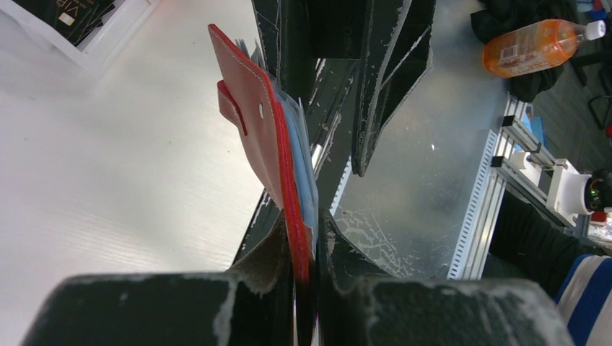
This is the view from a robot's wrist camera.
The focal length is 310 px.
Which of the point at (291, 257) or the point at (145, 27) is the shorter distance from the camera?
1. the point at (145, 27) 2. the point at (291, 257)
2. the point at (291, 257)
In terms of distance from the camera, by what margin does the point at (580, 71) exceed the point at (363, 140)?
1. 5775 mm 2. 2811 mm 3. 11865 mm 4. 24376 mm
2. 2811 mm
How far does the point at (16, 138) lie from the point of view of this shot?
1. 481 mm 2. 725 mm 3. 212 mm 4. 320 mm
4. 320 mm
